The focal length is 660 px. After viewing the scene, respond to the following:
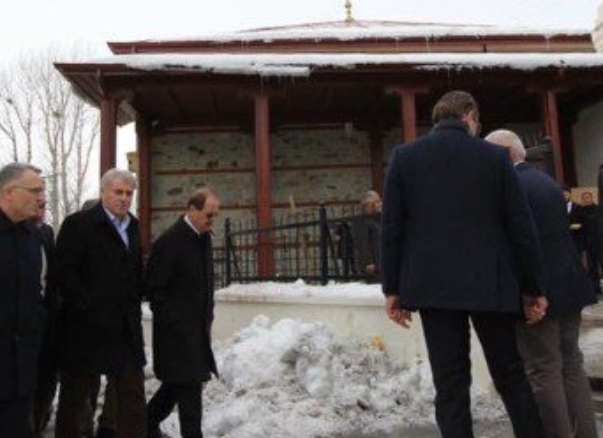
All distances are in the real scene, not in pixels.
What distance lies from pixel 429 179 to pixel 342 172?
12515 mm

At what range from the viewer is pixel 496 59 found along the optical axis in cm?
1198

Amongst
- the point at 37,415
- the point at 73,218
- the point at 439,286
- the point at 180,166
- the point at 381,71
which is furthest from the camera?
the point at 180,166

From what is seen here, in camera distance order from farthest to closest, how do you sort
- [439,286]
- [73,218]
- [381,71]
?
[381,71] > [73,218] > [439,286]

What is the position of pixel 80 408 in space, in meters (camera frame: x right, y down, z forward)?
(-1.28, 1.09, 3.87)

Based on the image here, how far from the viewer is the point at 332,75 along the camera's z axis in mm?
11759

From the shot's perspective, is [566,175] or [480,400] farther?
[566,175]

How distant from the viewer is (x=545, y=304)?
293 cm

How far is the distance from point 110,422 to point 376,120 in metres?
11.5

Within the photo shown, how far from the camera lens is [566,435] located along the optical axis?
333cm

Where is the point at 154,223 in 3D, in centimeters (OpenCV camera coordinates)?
(-329, 7, 1461)

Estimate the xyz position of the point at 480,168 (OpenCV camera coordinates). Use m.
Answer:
(0.77, -0.22, 2.89)

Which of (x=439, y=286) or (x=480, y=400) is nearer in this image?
(x=439, y=286)

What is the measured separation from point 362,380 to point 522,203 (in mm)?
2871

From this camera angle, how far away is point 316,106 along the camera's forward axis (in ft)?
46.8

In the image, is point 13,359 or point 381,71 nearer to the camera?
point 13,359

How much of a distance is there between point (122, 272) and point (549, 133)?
10463 mm

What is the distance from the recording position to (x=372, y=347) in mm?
5960

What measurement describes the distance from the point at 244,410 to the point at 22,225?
2334mm

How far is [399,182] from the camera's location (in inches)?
118

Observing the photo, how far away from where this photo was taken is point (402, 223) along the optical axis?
119 inches

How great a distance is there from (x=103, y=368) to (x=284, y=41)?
12853 millimetres

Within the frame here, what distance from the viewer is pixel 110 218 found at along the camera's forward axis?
3.97m
